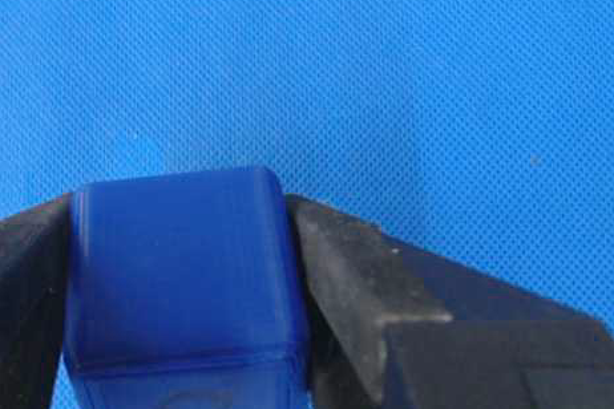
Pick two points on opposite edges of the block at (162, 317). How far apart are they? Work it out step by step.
Actual span: about 3.6 cm
Endpoints: (67, 319), (305, 315)
Span in pixels = sqrt((305 - 67)^2 + (319 - 315)^2) = 238 px
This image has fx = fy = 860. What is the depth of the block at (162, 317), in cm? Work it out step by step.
Distance from the camera = focal length * actual span / span in pixels = 860 * 3.6 / 238 = 13.0 cm
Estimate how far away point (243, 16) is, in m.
0.217
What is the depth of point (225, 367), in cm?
12.9
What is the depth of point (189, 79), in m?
0.215
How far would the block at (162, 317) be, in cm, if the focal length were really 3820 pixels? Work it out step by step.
Distance from the camera = focal length * actual span / span in pixels = 3820 * 3.6 / 238 = 57.8 cm
